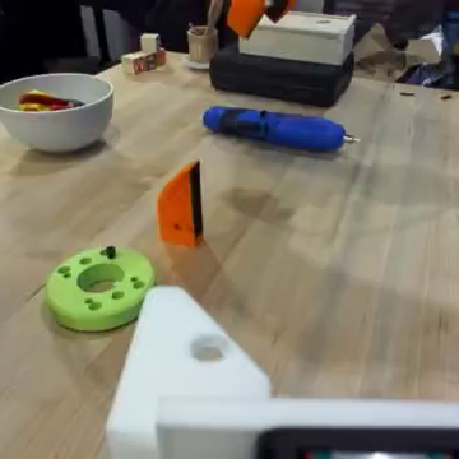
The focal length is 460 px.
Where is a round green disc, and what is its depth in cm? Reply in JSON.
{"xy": [98, 284], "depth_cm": 40.9}
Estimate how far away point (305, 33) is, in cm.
77.2
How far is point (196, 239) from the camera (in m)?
0.466
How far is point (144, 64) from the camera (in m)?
0.921
